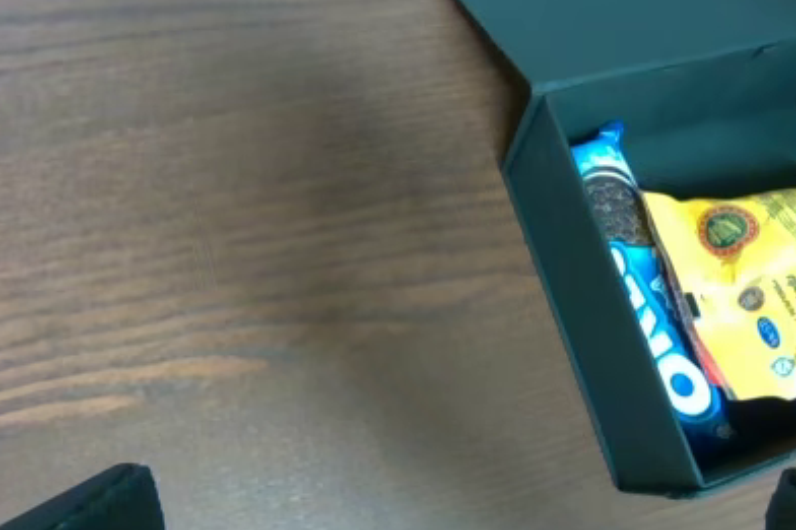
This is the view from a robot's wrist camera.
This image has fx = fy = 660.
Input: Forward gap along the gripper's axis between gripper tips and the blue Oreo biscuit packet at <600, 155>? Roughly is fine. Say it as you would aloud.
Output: twenty-five centimetres
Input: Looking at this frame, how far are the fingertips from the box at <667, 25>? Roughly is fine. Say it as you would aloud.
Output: thirty centimetres
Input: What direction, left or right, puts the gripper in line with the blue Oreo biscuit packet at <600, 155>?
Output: right
